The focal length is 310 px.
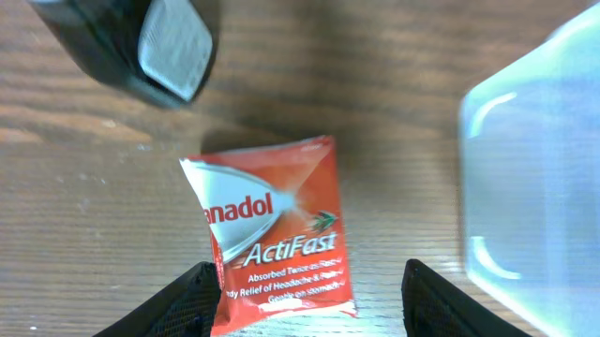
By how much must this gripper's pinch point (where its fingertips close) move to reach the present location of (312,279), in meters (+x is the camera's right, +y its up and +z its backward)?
(0.005, -0.013, -0.034)

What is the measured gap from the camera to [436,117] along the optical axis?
16.9 cm

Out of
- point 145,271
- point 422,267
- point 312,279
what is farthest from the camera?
point 145,271

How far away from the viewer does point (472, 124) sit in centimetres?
16.9

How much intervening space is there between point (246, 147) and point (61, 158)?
103 millimetres

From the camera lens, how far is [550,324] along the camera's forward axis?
16.5 cm

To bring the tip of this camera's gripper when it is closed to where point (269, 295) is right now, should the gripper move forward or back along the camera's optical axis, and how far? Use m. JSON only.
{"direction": "forward", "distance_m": 0.031}

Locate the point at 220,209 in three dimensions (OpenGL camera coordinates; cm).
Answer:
(-3.4, -1.7, -12.7)

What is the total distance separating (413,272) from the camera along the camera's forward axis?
8.5 cm

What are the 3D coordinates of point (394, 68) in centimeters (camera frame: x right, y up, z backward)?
(5.1, 5.6, -17.0)

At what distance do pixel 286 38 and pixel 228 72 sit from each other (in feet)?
0.12

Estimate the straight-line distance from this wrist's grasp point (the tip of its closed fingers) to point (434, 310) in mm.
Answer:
40

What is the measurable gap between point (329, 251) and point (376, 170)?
58 millimetres

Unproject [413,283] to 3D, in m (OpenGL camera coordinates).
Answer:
(0.031, -0.032, -0.085)

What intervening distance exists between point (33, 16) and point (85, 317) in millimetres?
171

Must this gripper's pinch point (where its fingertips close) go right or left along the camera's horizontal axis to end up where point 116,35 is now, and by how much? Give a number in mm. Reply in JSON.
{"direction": "left", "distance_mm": 58}

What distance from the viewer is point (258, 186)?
0.13m

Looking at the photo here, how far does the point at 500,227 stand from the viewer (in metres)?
0.17

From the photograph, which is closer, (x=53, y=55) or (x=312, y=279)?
(x=312, y=279)

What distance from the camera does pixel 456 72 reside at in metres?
0.17

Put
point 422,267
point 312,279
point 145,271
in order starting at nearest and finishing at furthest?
point 422,267, point 312,279, point 145,271

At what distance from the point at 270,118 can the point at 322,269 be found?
0.09 m

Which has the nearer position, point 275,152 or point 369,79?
point 275,152

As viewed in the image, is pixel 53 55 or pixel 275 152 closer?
pixel 275 152

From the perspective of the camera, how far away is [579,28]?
0.559ft

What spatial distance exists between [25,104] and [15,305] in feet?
0.36

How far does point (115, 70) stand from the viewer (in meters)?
0.11
